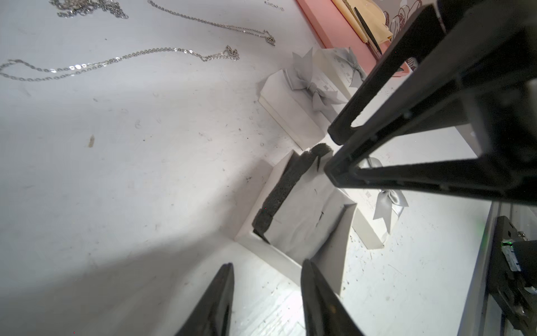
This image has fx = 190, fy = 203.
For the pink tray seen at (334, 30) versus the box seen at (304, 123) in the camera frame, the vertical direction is up.
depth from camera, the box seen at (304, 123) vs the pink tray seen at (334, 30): closer
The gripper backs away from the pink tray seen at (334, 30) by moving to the left.
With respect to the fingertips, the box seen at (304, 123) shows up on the right side of the frame.
